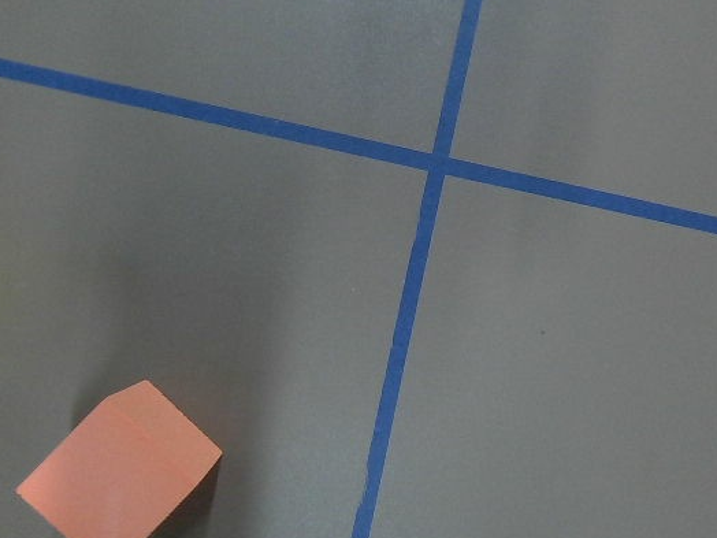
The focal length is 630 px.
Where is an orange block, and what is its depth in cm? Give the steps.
Position in the image: (118, 475)
Opposite edges: (75, 428), (166, 519)
Span in pixels = √((166 - 75)² + (519 - 428)²) = 129 px
Physical span ≈ 5.6 cm
Depth = focal length · physical span / span in pixels = 630 · 5.6 / 129 = 27.3 cm
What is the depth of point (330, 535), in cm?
36.7
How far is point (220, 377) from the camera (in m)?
0.359
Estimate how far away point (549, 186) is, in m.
0.369
